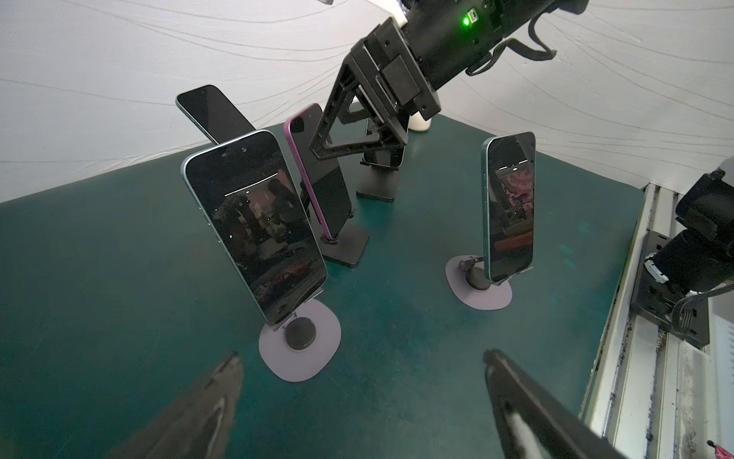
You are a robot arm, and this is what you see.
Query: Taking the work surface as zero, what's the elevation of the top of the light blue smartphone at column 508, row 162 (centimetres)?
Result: 17.2 cm.
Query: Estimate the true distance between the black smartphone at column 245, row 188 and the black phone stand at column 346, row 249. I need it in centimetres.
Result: 19.5 cm.
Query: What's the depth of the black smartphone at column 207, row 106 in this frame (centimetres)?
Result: 36.1 cm.
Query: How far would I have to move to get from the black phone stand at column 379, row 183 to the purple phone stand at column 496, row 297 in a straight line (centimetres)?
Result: 26.4 cm.
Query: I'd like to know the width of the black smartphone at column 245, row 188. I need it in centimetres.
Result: 6.9 cm.
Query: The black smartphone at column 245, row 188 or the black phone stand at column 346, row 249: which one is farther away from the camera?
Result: The black phone stand.
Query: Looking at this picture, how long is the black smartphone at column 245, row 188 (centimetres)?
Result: 14.6 cm.
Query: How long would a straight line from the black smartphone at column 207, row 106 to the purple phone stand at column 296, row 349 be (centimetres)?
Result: 32.7 cm.
